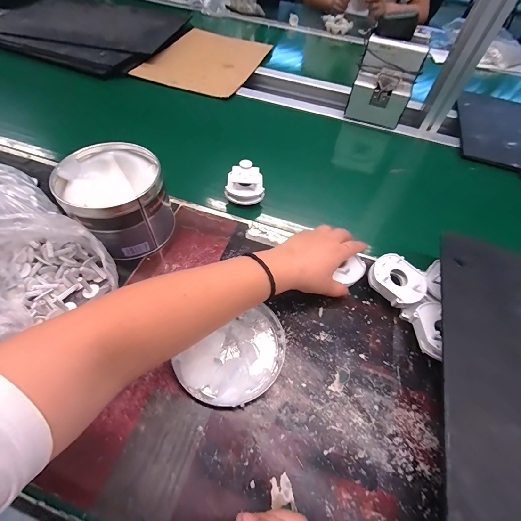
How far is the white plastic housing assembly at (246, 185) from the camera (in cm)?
47.7
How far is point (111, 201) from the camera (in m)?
0.343
